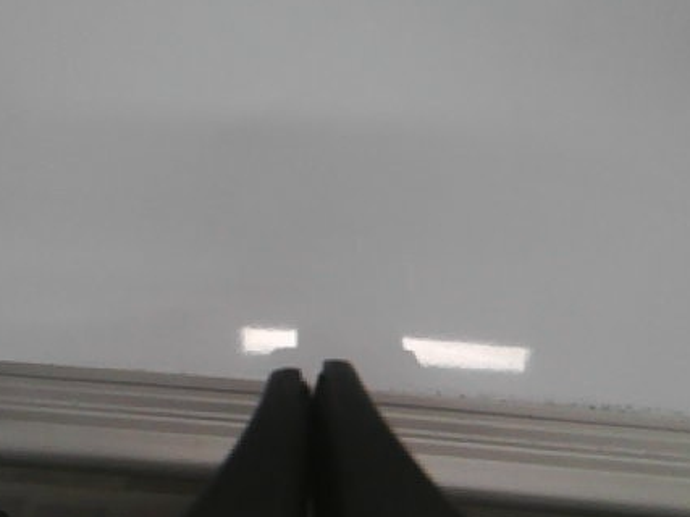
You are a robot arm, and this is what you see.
In the pointing direction, the distance still to close between the jaws and the rail near (603,428) is 9.4 cm.
For the fingers to point right at the rail near (603,428), the wrist-cam view says move down.
The arm's lateral step to align the jaws with the rail near (603,428) is 8.4 cm right.
